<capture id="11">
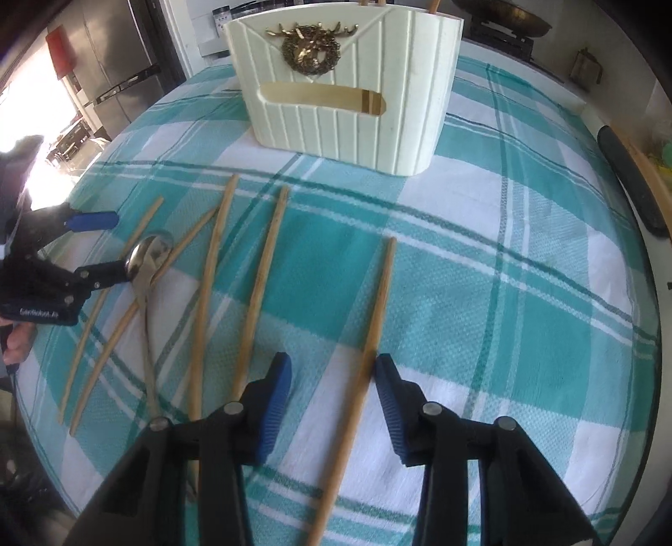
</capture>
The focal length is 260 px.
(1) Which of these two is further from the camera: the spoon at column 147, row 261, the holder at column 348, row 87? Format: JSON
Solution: {"estimate": "spoon"}
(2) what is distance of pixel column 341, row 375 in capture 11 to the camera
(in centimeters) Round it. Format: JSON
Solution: {"estimate_cm": 12}
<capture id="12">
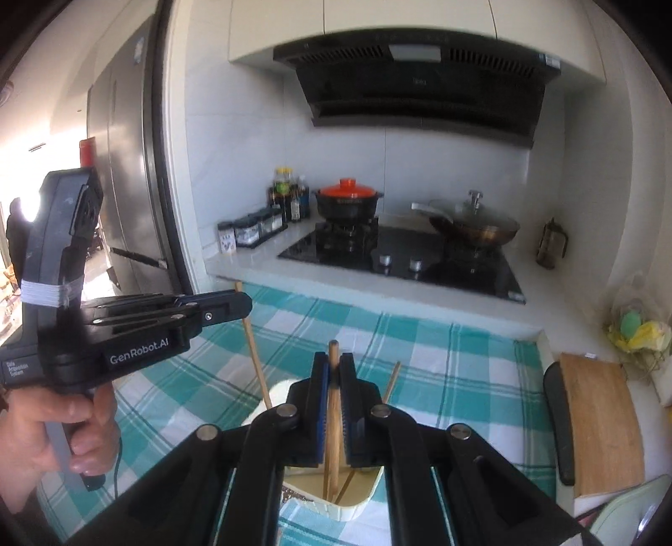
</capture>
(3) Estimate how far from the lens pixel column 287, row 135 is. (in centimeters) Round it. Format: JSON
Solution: {"estimate_cm": 105}
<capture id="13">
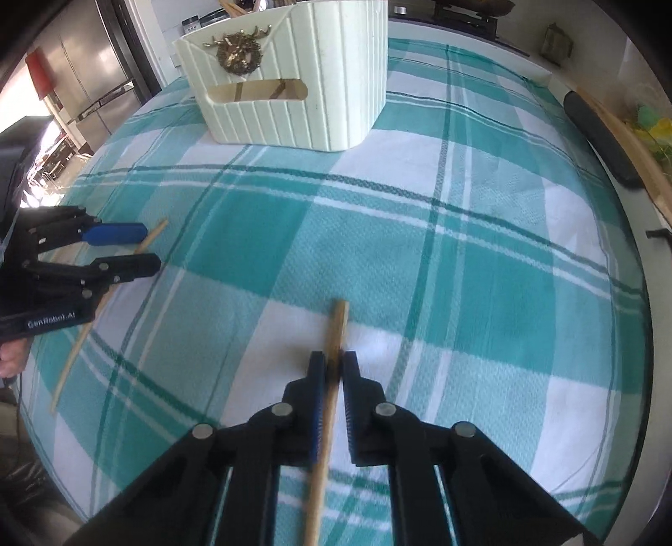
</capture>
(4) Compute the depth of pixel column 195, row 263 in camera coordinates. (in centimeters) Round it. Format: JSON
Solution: {"estimate_cm": 15}
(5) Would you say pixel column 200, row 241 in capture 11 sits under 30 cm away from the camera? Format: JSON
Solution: {"estimate": true}
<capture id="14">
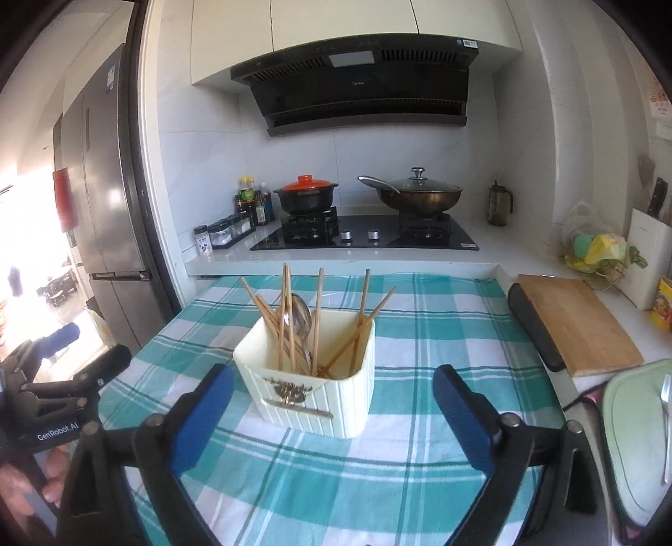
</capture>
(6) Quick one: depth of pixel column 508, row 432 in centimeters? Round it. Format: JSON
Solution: {"estimate_cm": 6}
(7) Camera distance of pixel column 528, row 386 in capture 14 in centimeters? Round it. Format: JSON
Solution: {"estimate_cm": 31}
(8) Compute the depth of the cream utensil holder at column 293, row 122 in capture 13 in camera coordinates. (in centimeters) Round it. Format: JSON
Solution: {"estimate_cm": 17}
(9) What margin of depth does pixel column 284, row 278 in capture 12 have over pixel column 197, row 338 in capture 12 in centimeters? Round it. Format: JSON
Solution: {"estimate_cm": 15}
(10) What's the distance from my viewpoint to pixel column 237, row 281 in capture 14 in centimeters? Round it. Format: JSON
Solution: {"estimate_cm": 77}
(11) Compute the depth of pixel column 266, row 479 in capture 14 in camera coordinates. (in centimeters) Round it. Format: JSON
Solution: {"estimate_cm": 25}
